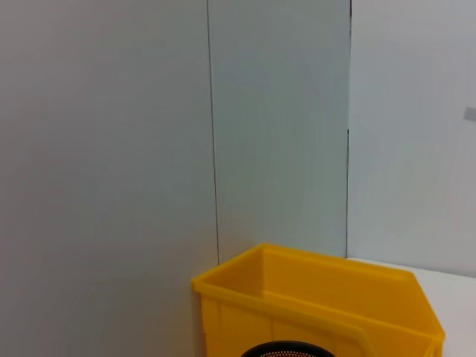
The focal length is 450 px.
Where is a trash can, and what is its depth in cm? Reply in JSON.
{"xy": [320, 298], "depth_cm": 52.6}
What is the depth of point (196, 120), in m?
0.446
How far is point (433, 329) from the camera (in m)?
0.455
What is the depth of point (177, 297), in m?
0.446
